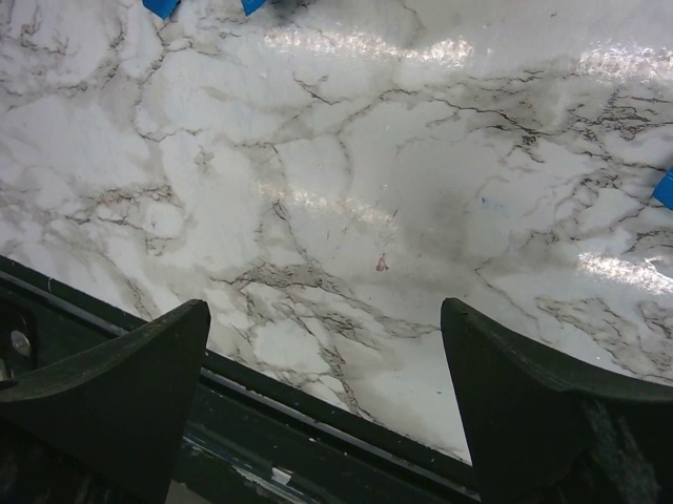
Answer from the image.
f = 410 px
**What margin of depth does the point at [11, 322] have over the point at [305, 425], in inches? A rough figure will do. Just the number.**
5

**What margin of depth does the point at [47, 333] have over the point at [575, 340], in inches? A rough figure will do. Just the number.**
8

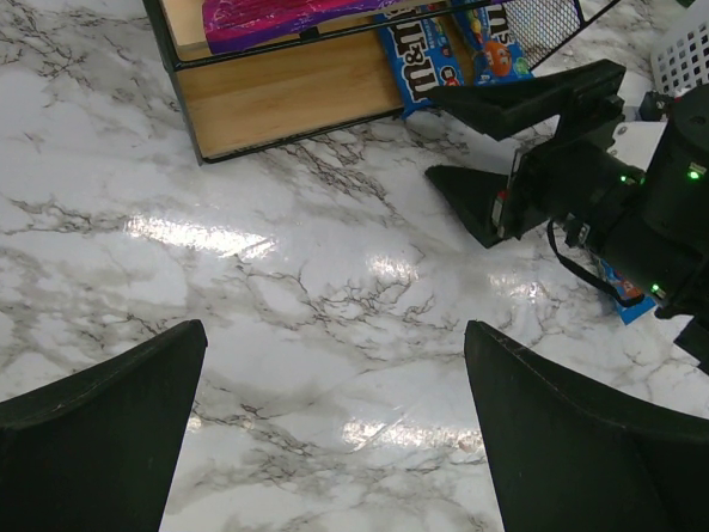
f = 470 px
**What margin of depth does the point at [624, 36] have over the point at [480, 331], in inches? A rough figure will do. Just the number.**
13

